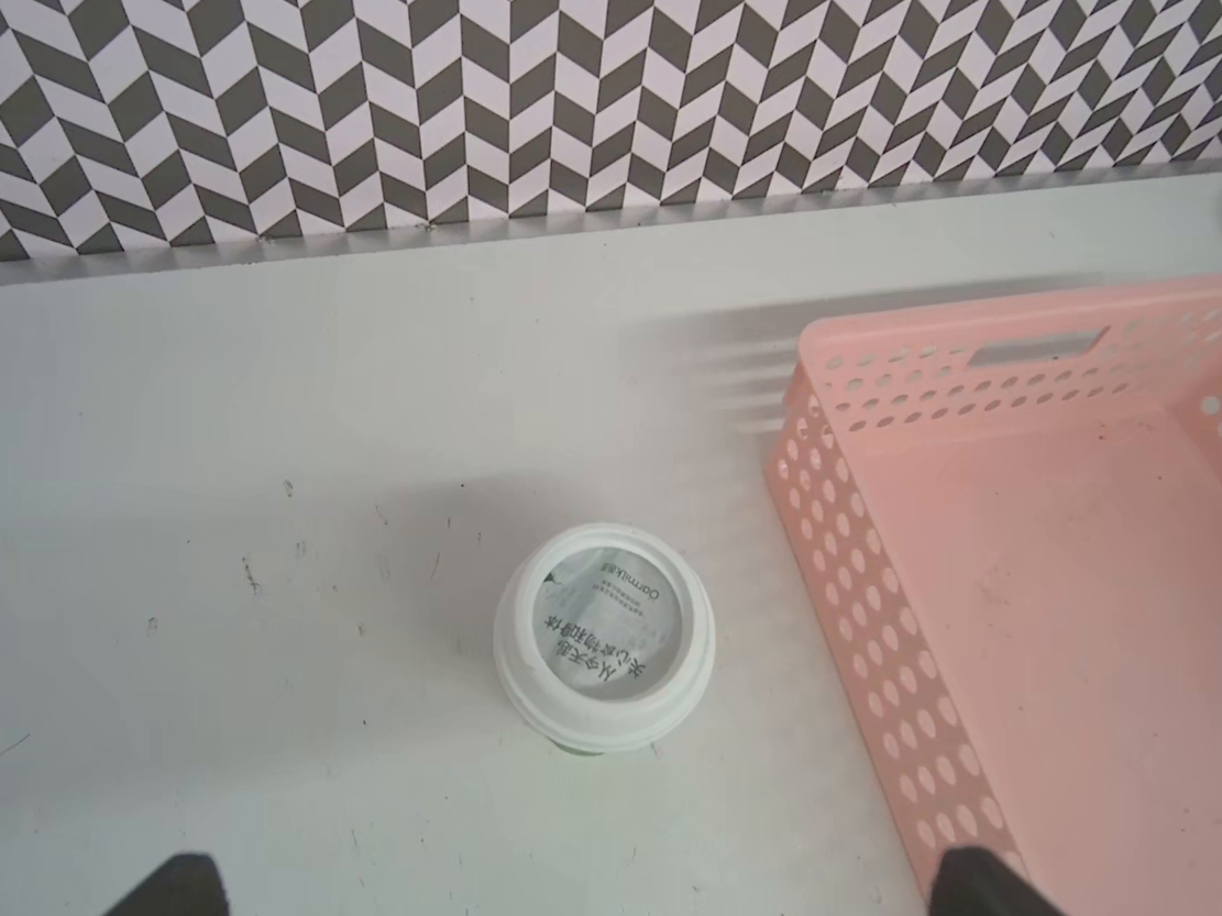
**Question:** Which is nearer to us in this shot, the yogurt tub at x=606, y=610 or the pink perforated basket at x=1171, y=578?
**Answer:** the yogurt tub

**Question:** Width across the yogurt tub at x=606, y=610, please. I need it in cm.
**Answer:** about 7.1 centimeters

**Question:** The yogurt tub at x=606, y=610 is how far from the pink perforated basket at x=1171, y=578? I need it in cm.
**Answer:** about 29.3 centimeters

